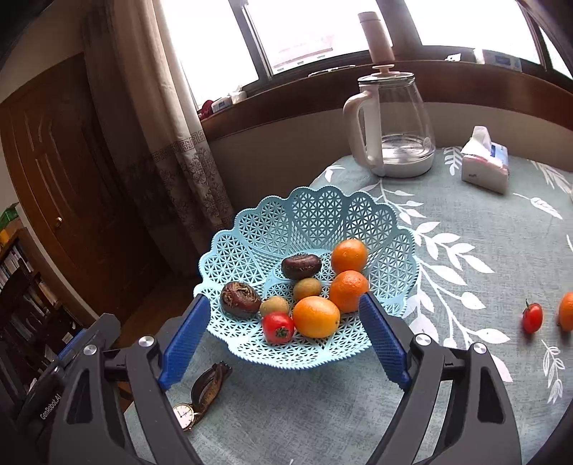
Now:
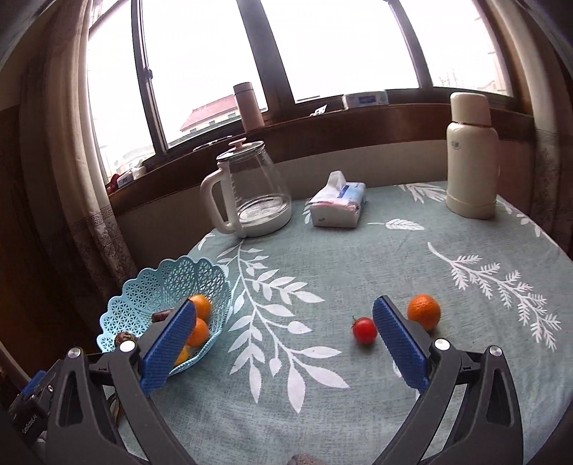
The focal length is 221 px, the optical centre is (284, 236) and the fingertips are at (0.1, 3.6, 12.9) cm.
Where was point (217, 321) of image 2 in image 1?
[377, 278]
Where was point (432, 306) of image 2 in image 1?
out of view
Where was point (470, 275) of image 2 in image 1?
out of view
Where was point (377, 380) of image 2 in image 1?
[531, 376]
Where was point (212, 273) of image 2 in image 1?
[373, 212]
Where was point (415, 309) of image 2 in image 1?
[571, 306]
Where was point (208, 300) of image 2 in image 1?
[364, 248]
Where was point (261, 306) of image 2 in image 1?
[427, 266]
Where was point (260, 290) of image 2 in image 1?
[423, 245]
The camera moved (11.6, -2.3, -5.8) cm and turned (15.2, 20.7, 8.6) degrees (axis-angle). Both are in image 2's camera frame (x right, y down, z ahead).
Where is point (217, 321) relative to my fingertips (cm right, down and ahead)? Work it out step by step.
Same point in image 1: (377, 278)
Lens distortion: too large to triangulate
Estimated depth ≈ 26.8 cm
Right of the camera ≈ -8.9 cm
Down from the camera ≈ 11.3 cm
Offset = (right, down, depth) - fingertips = (-8.9, 11.3, 26.8) - (0.1, 3.6, 12.9) = (-9.0, 7.7, 13.9) cm
Is that point where the fingertips would close? no
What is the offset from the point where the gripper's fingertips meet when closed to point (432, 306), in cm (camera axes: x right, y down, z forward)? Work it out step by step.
Same point in image 1: out of view, so can't triangulate
Estimated depth ≈ 17.7 cm
Right of the camera ≈ 14.8 cm
Down from the camera ≈ 7.1 cm
Offset = (right, down, depth) - fingertips = (14.8, 7.1, 17.7) - (0.1, 3.6, 12.9) = (14.7, 3.5, 4.8) cm
Is that point where the fingertips would close? no
